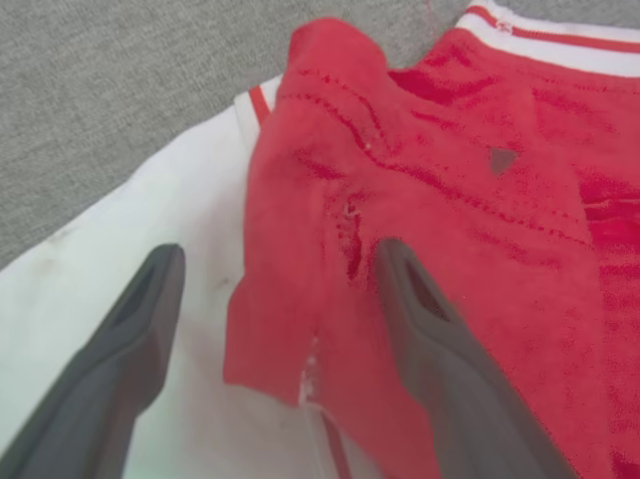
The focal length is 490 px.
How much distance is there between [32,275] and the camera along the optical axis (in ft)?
0.412

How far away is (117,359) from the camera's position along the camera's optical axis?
0.074m

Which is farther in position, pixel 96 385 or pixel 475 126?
pixel 475 126

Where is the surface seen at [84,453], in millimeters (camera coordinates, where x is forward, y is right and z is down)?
(63, -31, 28)

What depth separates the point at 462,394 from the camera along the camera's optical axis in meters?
0.071

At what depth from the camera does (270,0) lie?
156 millimetres

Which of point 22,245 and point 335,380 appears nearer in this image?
point 335,380

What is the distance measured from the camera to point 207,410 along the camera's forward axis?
0.117m

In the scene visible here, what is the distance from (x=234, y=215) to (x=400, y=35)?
8.4 centimetres

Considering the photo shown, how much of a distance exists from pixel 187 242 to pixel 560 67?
0.423 feet

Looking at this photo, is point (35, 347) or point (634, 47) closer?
point (35, 347)

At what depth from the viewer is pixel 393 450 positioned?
0.109 metres

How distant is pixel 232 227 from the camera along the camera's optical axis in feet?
0.422

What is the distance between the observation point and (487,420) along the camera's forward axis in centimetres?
6.7

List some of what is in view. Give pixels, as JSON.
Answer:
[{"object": "white sleeve", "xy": [68, 346]}]

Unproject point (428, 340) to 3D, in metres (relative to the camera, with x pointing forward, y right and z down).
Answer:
(0.079, 0.017, 0.016)

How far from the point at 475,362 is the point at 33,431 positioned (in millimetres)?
63

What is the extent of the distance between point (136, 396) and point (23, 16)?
0.132 metres
